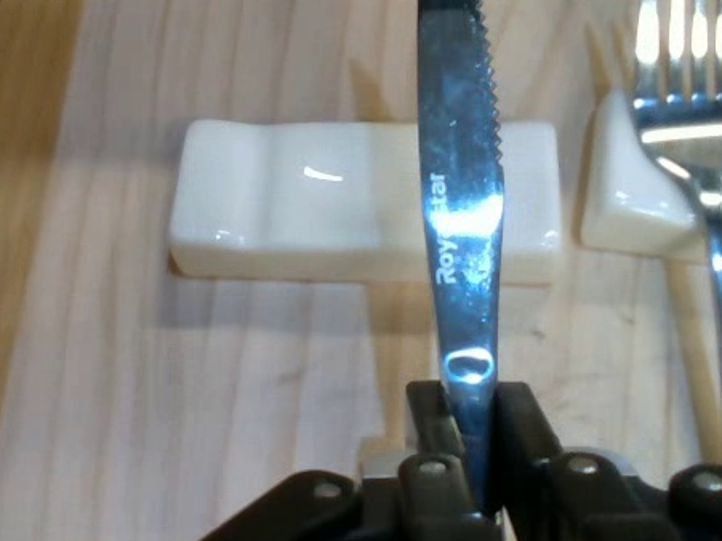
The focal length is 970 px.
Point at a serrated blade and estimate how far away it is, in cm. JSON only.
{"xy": [458, 117], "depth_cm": 17.3}
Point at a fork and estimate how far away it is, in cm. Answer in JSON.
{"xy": [689, 119], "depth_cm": 25.1}
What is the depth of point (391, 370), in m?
0.264
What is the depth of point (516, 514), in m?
0.155
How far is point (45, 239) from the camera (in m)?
0.287
